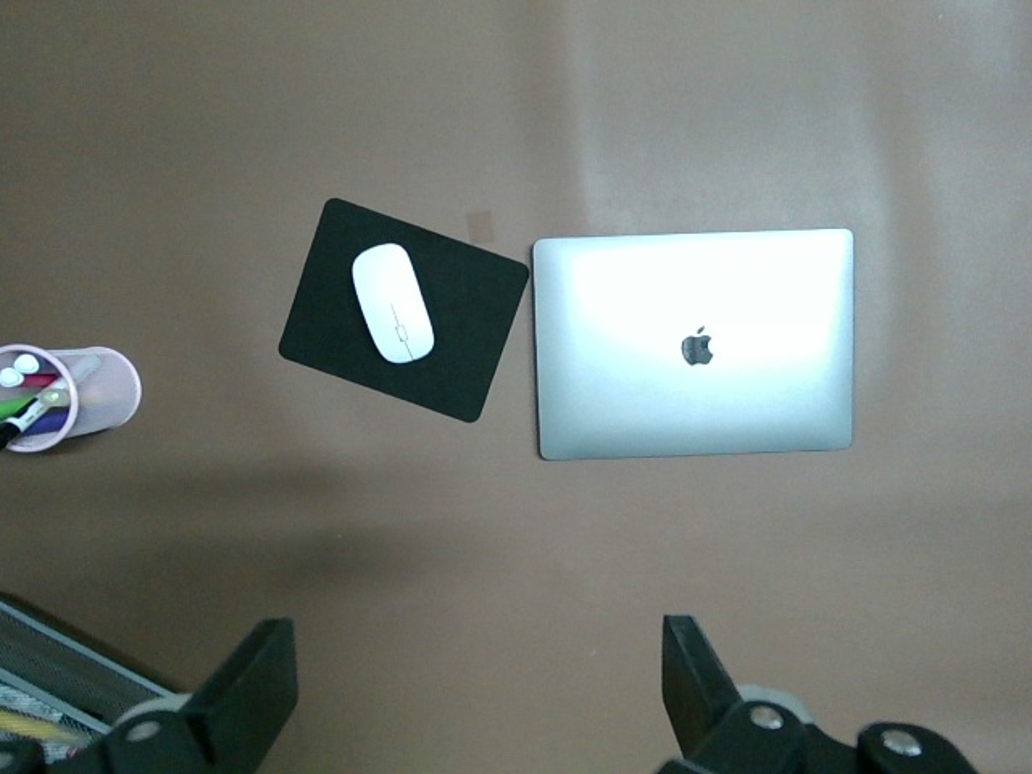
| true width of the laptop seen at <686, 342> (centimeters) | 21.1 |
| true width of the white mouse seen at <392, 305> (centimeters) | 5.7 |
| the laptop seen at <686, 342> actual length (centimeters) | 30.0 |
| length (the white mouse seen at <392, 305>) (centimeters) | 11.1 |
